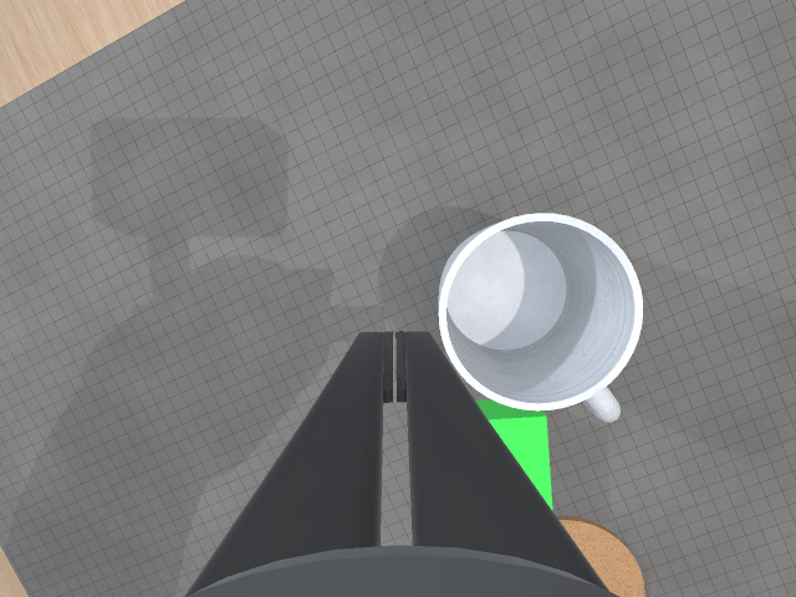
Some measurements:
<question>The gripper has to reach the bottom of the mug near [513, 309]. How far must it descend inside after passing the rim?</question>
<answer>8 cm</answer>
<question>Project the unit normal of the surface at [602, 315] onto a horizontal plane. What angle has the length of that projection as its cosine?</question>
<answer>0°</answer>
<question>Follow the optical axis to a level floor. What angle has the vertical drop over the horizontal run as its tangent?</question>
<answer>82°</answer>
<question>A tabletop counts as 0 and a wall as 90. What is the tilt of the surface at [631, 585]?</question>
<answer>0°</answer>
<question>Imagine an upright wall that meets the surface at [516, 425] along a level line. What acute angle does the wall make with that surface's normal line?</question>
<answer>1°</answer>
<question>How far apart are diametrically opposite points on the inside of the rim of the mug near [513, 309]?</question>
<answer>7 cm</answer>
